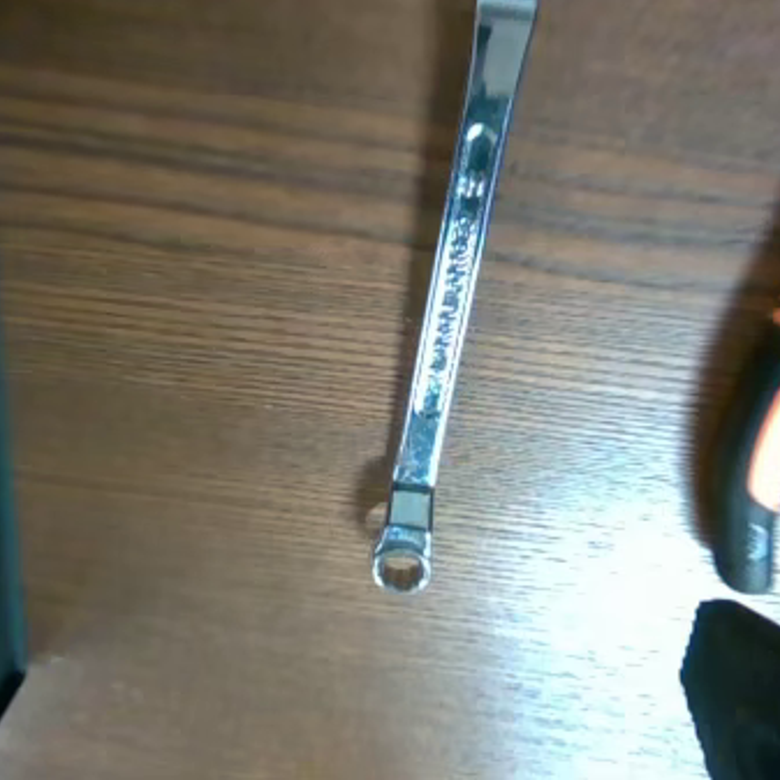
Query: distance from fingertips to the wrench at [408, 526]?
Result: Measured at the fingertips, my distance to the wrench at [408, 526] is 9.7 centimeters.
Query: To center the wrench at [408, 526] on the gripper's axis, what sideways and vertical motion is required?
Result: The in-plane displacement from the gripper axis to the wrench at [408, 526] amounts to 2.1 centimeters right and 4.5 centimeters down.
